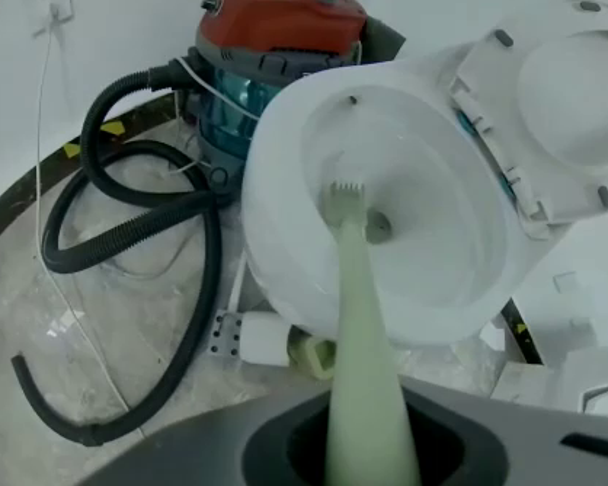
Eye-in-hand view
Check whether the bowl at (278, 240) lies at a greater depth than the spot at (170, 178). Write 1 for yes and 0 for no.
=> 0
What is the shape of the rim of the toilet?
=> A rounded oval
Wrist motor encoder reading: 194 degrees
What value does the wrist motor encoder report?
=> The wrist motor encoder reports 194 degrees.
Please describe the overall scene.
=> A pale green tool with a toothed tip extends from the gripper over an open white toilet. A vacuum cleaner with a red top and a long black hose stands on the floor beside it. White cables and a power strip are also visible on the floor.
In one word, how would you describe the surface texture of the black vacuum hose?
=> Ribbed
